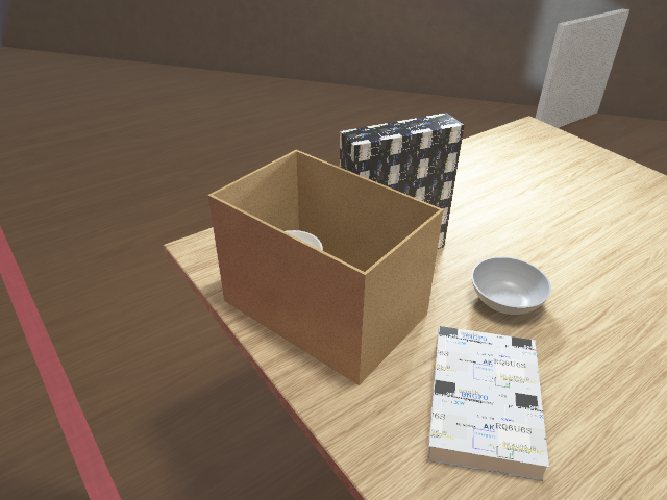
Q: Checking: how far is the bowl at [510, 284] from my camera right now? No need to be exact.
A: Roughly 40 inches
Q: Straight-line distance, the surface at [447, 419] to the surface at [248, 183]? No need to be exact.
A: Roughly 19 inches
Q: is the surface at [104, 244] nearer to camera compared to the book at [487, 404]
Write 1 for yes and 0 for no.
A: 0
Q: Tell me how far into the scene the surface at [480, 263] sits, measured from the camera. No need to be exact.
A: Roughly 39 inches
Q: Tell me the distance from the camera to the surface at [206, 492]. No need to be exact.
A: Roughly 58 inches
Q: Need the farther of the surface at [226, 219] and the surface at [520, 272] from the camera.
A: The surface at [520, 272]
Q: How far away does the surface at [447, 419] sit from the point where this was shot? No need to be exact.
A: Roughly 29 inches
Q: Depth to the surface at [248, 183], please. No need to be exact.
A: Roughly 36 inches
